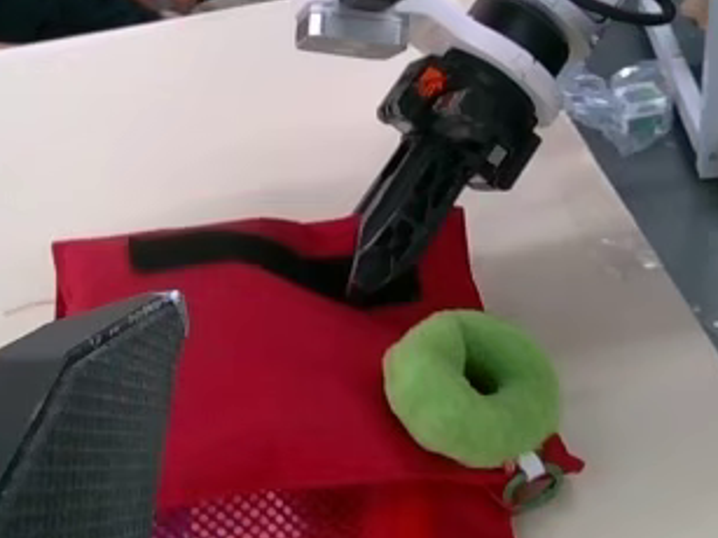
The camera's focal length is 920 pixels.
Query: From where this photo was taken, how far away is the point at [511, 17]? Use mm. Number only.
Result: 358
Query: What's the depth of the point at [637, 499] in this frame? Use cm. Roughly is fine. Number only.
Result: 32
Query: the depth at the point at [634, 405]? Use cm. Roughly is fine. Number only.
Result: 35
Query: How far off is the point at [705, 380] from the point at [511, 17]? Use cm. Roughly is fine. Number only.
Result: 16
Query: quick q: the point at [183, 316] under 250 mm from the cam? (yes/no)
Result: Yes
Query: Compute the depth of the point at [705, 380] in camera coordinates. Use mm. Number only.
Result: 354
